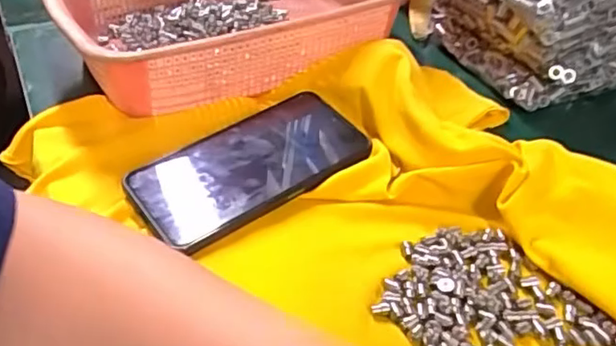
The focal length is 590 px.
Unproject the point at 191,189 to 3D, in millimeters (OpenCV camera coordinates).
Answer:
(-77, 10, 380)

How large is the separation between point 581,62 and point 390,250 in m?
0.230

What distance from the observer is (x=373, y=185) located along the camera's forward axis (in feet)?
1.305

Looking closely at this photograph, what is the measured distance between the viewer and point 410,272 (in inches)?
13.77

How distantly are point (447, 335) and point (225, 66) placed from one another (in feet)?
0.802

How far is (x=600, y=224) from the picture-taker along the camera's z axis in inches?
14.85

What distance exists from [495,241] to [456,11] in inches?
9.58

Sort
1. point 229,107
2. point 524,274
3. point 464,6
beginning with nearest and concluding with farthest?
point 524,274, point 229,107, point 464,6

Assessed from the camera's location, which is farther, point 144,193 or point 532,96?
point 532,96

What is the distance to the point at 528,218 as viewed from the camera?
1.215 feet

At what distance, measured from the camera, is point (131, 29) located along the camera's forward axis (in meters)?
0.544

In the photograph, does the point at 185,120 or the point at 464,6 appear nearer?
the point at 185,120

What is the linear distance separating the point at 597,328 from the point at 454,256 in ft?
0.267

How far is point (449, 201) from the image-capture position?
39.8 centimetres

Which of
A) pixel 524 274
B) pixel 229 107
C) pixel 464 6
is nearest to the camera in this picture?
pixel 524 274

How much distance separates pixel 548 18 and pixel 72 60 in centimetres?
38.2

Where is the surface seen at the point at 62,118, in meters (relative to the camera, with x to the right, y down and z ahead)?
(-0.190, -0.042, 0.440)

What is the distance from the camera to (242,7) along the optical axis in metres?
0.547

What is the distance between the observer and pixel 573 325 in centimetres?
32.9

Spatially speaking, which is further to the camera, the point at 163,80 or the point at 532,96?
the point at 532,96

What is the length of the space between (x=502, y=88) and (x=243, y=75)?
0.696 feet

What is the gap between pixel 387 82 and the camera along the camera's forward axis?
431 millimetres

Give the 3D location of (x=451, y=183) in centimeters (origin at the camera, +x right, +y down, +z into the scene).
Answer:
(9.3, 0.7, 39.7)
